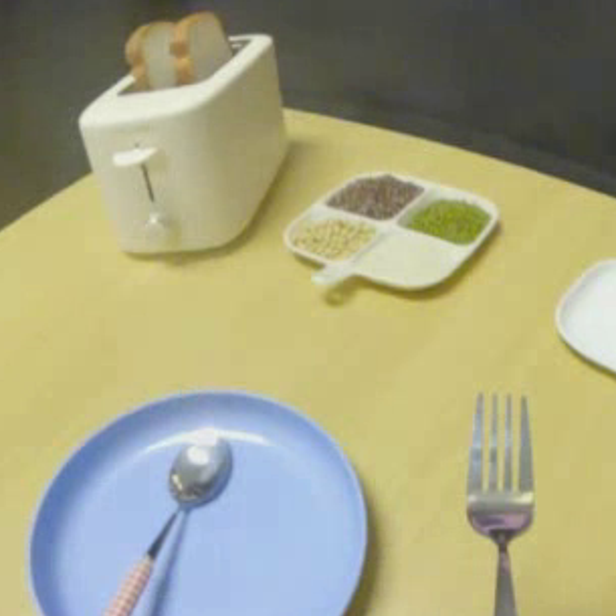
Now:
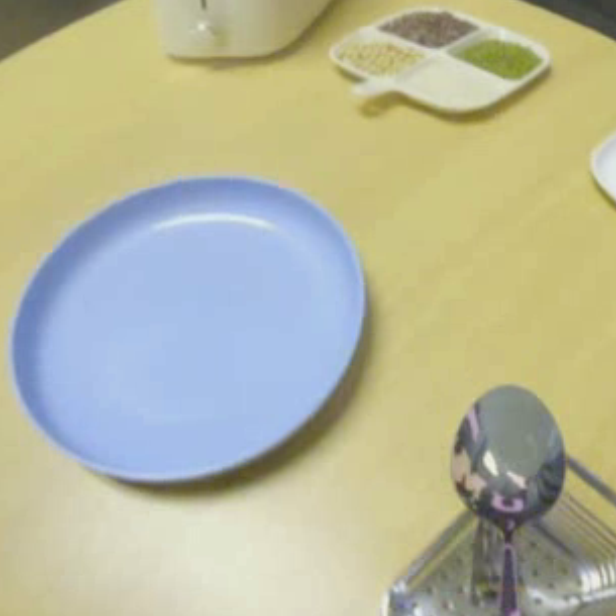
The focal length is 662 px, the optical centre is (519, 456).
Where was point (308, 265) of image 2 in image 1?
[301, 475]
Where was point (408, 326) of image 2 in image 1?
[411, 520]
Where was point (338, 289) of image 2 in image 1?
[335, 498]
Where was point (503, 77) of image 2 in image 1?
[456, 243]
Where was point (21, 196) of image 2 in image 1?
[10, 411]
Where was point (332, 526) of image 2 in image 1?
out of view
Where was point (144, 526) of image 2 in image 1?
out of view
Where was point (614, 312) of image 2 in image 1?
[605, 469]
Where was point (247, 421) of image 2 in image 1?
out of view
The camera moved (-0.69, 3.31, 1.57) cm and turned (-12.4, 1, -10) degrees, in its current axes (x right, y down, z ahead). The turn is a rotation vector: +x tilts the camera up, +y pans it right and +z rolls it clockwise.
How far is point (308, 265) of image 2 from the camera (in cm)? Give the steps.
Match in image 1: (301, 475)
Lens distortion: too large to triangulate
Depth by eye ≈ 37.0 cm
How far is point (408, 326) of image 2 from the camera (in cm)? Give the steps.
Match in image 1: (411, 520)
Lens distortion: too large to triangulate
Depth by eye ≈ 38.8 cm
